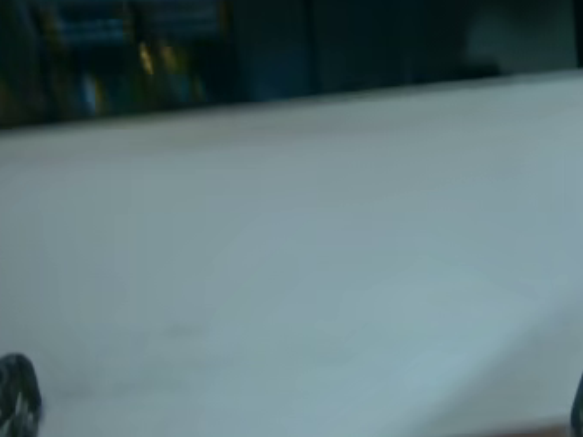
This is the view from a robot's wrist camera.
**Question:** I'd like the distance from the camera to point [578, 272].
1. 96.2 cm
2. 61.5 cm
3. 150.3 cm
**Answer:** 2. 61.5 cm

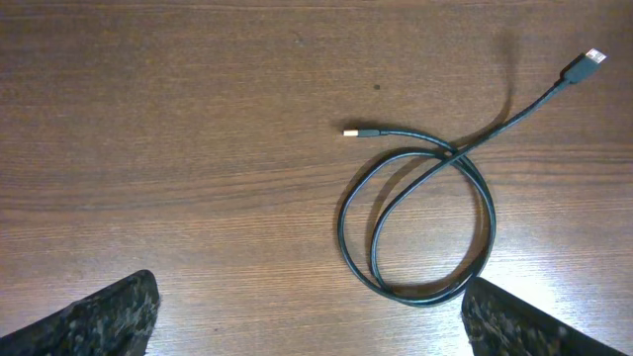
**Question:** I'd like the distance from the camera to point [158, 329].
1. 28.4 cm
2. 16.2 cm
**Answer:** 1. 28.4 cm

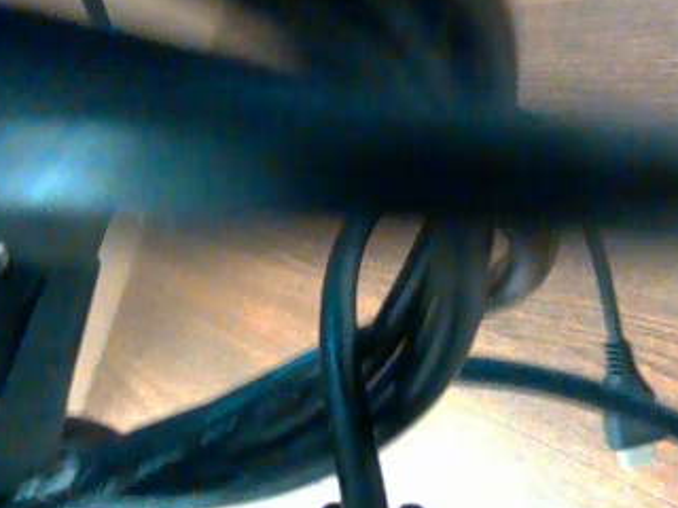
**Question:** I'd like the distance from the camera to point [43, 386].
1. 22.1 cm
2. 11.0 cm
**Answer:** 2. 11.0 cm

